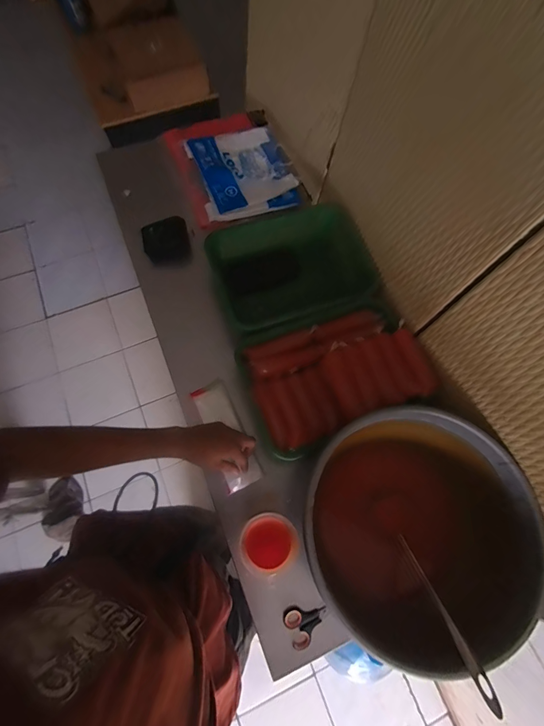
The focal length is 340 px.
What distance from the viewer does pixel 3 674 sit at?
19.7 cm

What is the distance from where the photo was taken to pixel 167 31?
1223 mm

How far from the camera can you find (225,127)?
1006 millimetres

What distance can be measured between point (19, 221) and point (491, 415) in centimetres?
228.4

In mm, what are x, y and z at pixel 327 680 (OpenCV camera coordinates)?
(205, 1168, 1244)

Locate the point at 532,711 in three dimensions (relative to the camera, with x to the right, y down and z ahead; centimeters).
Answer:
(58.5, 78.0, 75.7)

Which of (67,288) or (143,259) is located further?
(67,288)

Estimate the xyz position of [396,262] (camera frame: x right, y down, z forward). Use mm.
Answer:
(258, -208, 698)

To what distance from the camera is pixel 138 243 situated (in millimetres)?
826

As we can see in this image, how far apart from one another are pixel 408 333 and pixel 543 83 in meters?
0.413

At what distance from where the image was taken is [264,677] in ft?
4.142

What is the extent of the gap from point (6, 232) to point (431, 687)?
2801 millimetres

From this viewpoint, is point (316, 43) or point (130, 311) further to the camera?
point (130, 311)

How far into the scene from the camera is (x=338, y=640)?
0.606 meters

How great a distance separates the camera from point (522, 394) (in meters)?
0.508

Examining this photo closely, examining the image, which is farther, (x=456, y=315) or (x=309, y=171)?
(x=309, y=171)

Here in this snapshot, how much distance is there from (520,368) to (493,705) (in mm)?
445

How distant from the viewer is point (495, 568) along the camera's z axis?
0.537 m

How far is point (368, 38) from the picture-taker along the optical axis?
62.6cm

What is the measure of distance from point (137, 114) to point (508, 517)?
155.4cm

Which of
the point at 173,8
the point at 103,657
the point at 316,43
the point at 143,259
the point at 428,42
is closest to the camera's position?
the point at 103,657

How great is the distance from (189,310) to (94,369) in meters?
1.038

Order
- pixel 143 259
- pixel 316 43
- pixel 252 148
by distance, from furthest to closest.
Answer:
pixel 316 43
pixel 252 148
pixel 143 259
